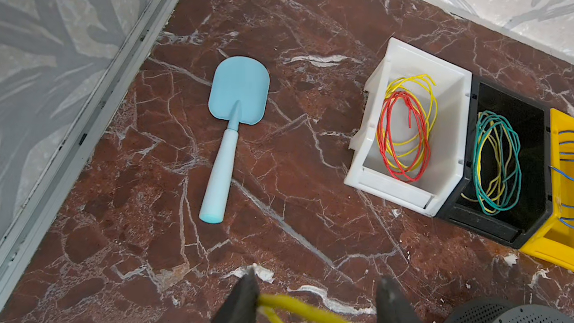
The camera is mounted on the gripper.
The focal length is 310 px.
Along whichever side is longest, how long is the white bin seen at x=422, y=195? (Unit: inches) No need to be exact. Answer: 7 inches.
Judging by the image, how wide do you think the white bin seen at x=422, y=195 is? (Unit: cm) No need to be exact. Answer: 13 centimeters.
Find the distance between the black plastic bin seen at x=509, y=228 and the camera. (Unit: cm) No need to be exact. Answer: 38 centimeters.
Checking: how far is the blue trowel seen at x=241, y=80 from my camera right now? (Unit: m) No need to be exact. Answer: 0.40 meters.
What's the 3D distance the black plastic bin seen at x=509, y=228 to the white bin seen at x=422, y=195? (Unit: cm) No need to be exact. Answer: 12 centimeters.
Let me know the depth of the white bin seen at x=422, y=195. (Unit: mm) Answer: 370 millimeters.
